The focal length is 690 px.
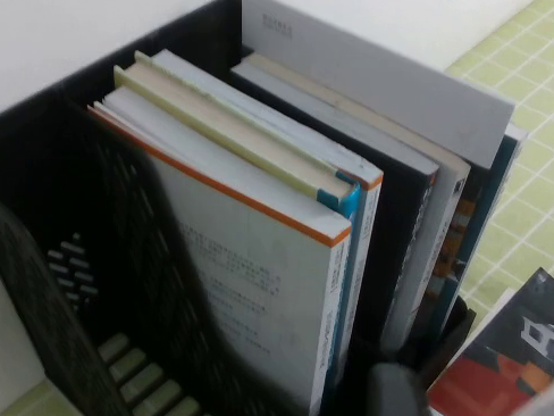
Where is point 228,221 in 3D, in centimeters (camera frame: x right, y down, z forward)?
(-2.9, 0.8, 41.0)

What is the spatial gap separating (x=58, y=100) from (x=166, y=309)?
0.604ft

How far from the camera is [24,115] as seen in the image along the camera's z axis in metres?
0.444

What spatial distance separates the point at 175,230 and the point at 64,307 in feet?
0.290

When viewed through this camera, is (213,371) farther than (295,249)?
Yes

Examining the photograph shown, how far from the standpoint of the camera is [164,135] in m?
0.419

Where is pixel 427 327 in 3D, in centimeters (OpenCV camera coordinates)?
(12.0, 9.6, 55.1)

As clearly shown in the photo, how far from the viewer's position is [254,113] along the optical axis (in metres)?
0.428

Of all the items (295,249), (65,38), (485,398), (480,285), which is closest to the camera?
(295,249)

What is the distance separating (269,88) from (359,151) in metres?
0.089

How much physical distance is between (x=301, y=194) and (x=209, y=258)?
10.1cm

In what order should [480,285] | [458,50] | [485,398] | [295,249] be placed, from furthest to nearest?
1. [458,50]
2. [480,285]
3. [485,398]
4. [295,249]

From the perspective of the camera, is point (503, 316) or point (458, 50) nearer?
point (503, 316)

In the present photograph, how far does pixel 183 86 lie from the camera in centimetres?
44.2

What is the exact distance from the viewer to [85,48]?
1.509ft

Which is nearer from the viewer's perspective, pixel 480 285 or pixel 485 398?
pixel 485 398

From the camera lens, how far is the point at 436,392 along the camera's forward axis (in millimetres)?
546

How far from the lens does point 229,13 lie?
0.527 metres

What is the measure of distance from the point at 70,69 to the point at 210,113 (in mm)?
108

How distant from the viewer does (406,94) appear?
1.445 ft

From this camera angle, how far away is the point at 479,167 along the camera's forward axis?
433mm

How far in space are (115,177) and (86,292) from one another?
0.169 m

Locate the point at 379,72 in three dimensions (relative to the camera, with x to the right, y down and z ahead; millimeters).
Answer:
(65, -87, 448)
